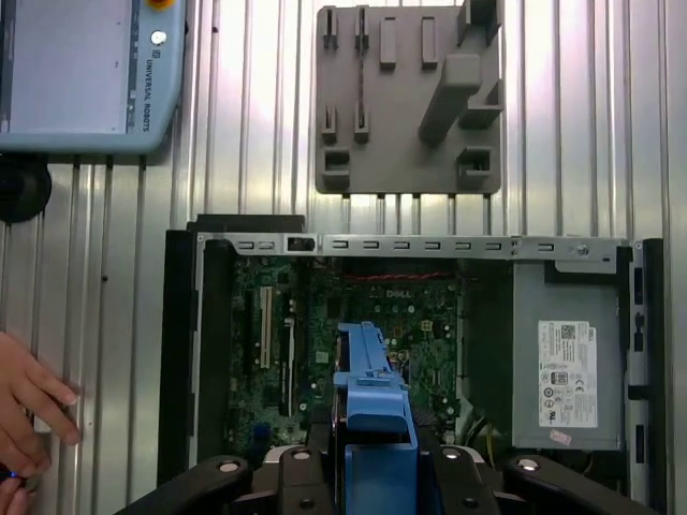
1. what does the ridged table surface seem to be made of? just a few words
silvery metal, probably aluminium
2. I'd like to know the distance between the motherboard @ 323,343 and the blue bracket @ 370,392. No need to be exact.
Roughly 33 cm.
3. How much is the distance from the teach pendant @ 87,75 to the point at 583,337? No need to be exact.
They're about 56 cm apart.
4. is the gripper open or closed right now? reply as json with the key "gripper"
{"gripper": "closed"}
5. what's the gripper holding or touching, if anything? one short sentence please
it's holding a blue plastic-looking part.
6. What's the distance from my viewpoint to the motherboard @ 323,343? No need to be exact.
Somewhere near 46 cm.
